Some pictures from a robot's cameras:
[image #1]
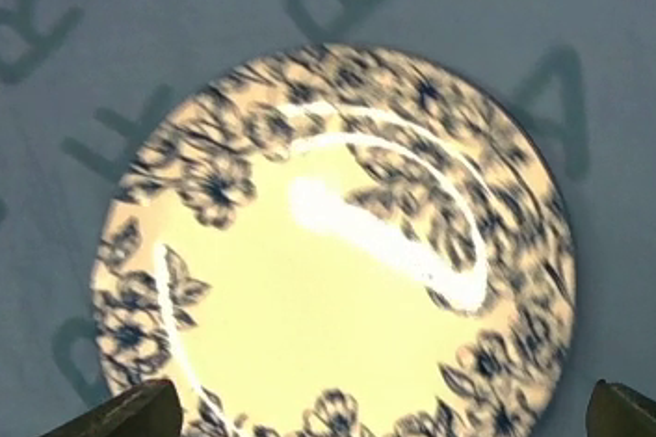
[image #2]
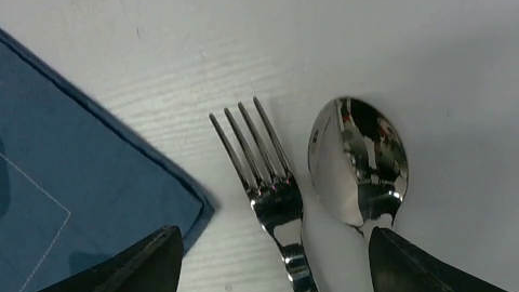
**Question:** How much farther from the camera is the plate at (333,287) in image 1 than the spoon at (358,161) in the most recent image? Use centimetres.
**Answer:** 16.0

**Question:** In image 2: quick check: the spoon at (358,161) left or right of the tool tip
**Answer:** right

